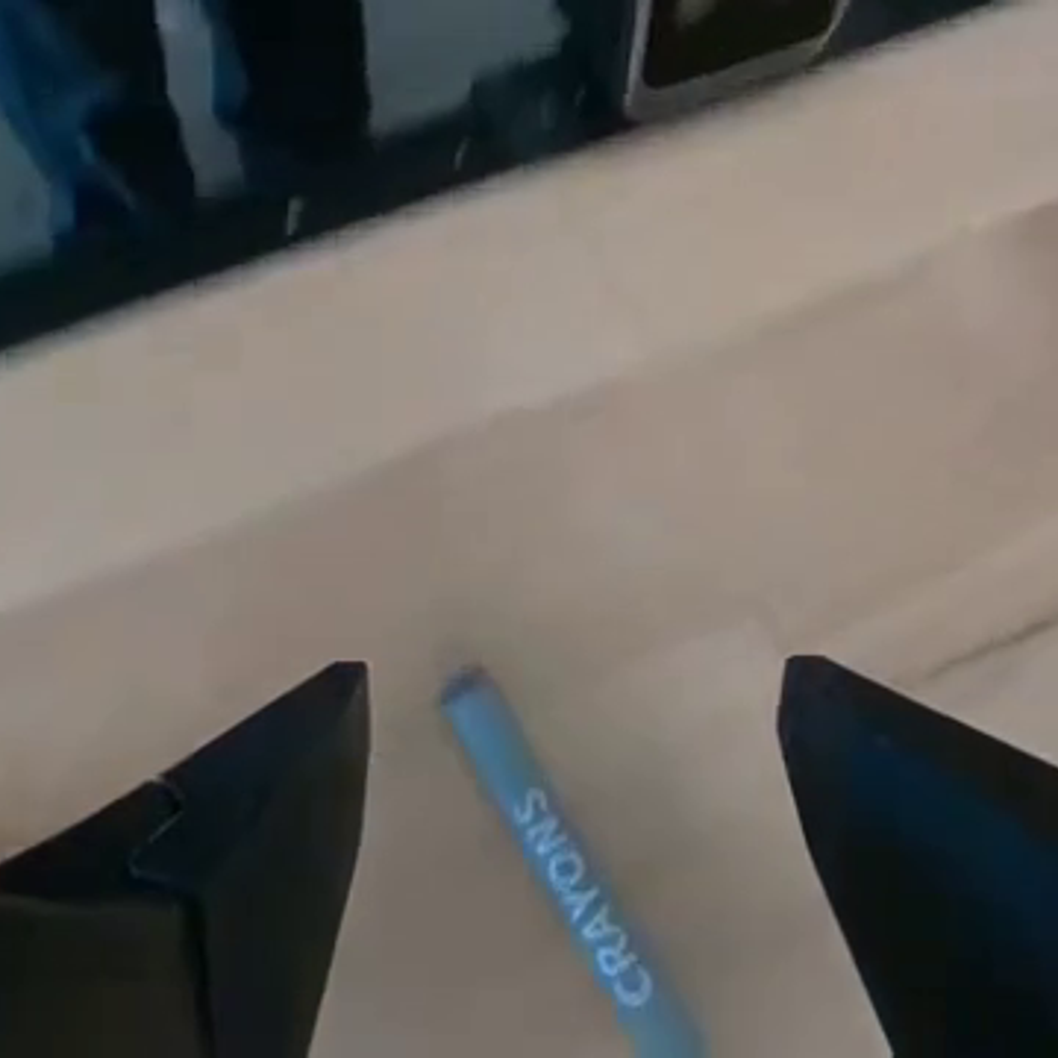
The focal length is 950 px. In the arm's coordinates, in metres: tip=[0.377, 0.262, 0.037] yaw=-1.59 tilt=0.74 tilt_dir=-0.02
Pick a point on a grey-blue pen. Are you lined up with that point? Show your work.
Grey-blue pen: at (571, 883)
Where the gripper would land if it went straight down: (549, 748)
Error right in the picture ≈ 0.002 m
Error up in the picture ≈ -0.019 m
Picture right, in the arm's axes = (cos(yaw), sin(yaw)) = (cos(-1.59), sin(-1.59)) = (-0.019, -1.000)
Picture up, in the arm's axes = (-sin(yaw), cos(yaw)) = (1.000, -0.019)
Move = error right × picture right + error up × picture up = 0.002 × (-0.019, -1.000) + (-0.019) × (1.000, -0.019) = (-0.019, -0.002) m
Target = tip + move = (0.377, 0.262) + (-0.019, -0.002) = (0.358, 0.260) m
Length of the move = √((-0.019)² + (-0.002)²) = 0.019 m
Lined up (within 0.02 m)? 0.019 < 0.02, so yes
